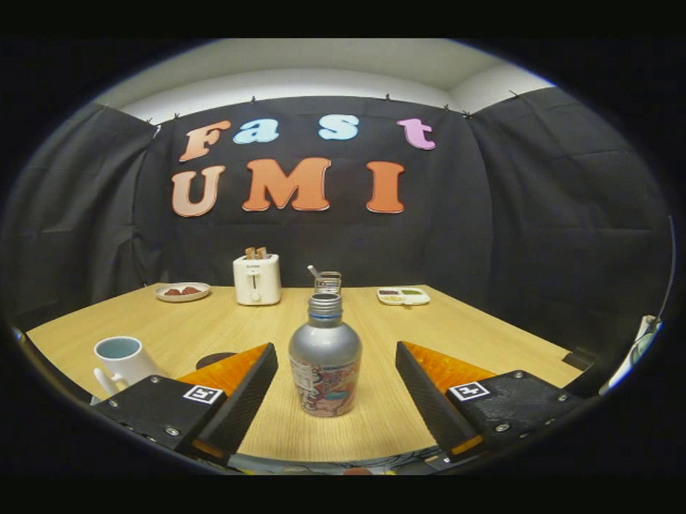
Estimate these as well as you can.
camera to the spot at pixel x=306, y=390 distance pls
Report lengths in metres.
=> Roughly 0.201 m.
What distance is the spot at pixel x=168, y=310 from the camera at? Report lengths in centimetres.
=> Roughly 53.6 cm.
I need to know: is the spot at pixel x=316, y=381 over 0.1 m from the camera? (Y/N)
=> Y.
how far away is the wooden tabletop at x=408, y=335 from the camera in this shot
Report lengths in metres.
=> Roughly 0.474 m.
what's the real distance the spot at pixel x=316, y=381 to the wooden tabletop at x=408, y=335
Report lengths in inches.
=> Roughly 13.1 in.
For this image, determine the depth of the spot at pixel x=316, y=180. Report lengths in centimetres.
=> Roughly 87.5 cm.
